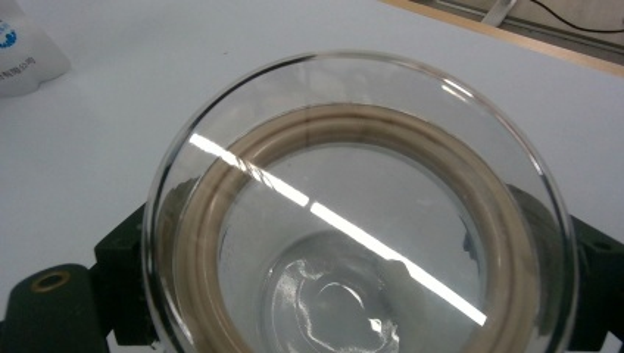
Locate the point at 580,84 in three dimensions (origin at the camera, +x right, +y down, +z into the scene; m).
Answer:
(0.188, -0.064, 0.221)

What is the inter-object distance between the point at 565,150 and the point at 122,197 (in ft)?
0.876

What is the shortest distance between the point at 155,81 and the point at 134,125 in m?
0.044

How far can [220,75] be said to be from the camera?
24.2cm

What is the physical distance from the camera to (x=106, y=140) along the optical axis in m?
0.212

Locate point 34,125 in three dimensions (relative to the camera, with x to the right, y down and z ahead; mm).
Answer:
(-194, -35, 222)

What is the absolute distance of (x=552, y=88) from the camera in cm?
22.0

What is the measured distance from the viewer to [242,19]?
28.1 centimetres

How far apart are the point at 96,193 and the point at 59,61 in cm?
12.8

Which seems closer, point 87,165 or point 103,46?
point 87,165

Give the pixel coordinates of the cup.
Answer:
[361, 221]

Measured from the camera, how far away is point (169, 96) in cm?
23.2

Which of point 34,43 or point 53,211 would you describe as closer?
point 53,211

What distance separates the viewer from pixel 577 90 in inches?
8.62

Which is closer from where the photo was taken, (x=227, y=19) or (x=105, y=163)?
(x=105, y=163)

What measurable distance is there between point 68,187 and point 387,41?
0.809 ft

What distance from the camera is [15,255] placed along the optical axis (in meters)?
0.171

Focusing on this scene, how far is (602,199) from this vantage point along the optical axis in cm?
17.5
